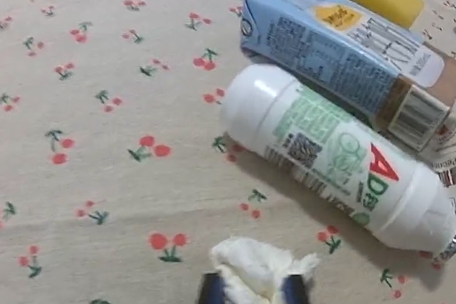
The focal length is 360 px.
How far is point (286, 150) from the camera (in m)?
0.142
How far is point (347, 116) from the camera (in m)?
0.138
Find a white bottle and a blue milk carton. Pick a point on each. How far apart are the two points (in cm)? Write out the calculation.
White bottle: pixel (337, 162), depth: about 13.4 cm
Blue milk carton: pixel (343, 57), depth: about 15.7 cm
Offset across the image: about 5.4 cm
Depth offset = 15.7 - 13.4 = 2.3 cm
Straight-line distance = sqrt(offset across the image^2 + depth offset^2) = sqrt(5.4^2 + 2.3^2) = 5.9 cm
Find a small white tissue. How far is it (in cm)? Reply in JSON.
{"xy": [257, 277], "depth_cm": 12.5}
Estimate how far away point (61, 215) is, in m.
0.128
